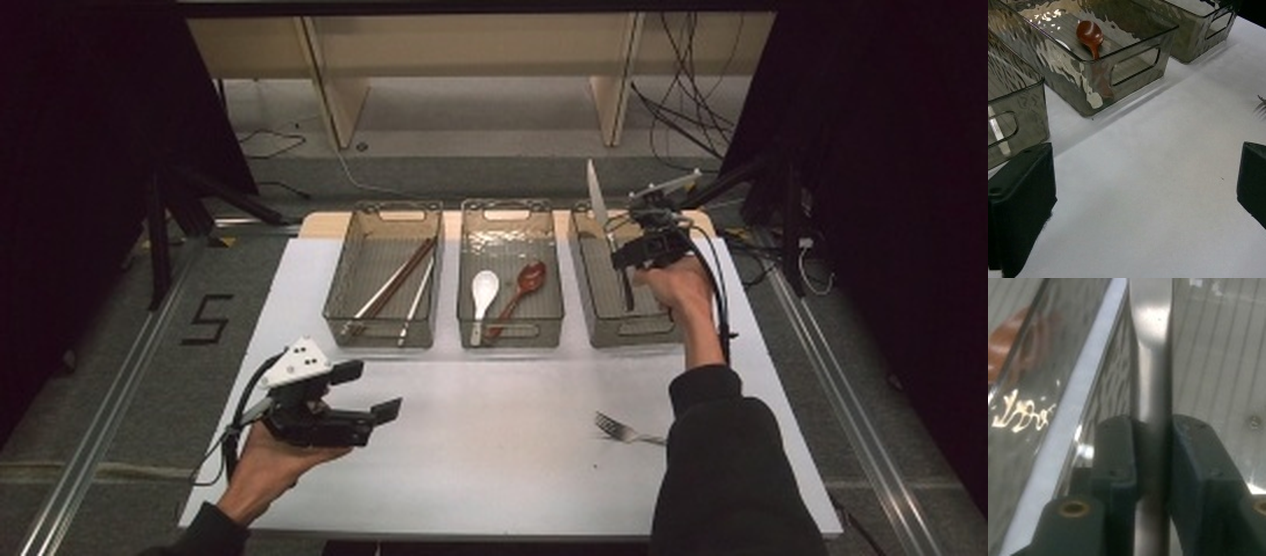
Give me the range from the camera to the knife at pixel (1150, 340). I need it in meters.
0.084 m
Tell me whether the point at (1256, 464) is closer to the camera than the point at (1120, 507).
nope
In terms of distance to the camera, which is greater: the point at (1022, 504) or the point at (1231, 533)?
the point at (1022, 504)
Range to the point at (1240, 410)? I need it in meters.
0.232 m
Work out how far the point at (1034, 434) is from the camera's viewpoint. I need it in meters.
0.221 m
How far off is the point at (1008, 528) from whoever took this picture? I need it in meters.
0.223 m
